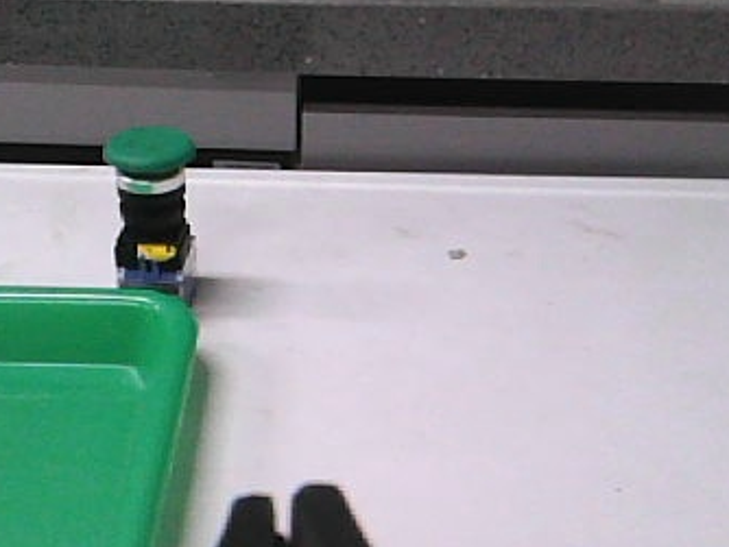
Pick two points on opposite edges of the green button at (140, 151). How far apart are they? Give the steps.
Actual size ≈ 3.7 cm
Edge pixels: (103, 151), (195, 151)
Apparent size = 195 − 103 = 92 px
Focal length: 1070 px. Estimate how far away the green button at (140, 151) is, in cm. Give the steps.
Distance = focal length × actual size ÷ apparent size = 1070 × 3.7 ÷ 92 = 43.0 cm
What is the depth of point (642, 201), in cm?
56.2
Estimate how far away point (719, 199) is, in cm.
56.4
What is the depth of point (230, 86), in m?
0.58
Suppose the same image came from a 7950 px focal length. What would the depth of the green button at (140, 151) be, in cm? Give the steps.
Distance = focal length × actual size ÷ apparent size = 7950 × 3.7 ÷ 92 = 319.7 cm
